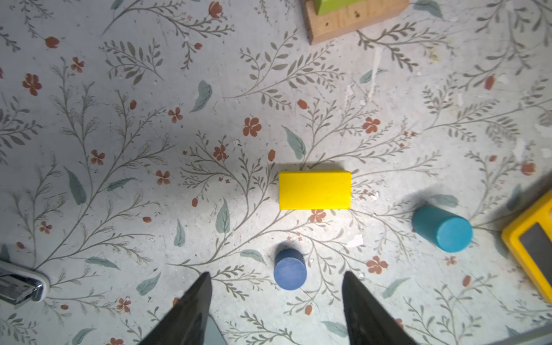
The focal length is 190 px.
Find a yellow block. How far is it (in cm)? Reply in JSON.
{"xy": [309, 189], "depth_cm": 16.3}
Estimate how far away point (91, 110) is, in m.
0.174
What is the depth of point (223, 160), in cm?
17.7
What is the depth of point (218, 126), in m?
0.174
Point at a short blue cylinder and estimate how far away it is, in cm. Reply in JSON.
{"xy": [443, 228], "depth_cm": 15.1}
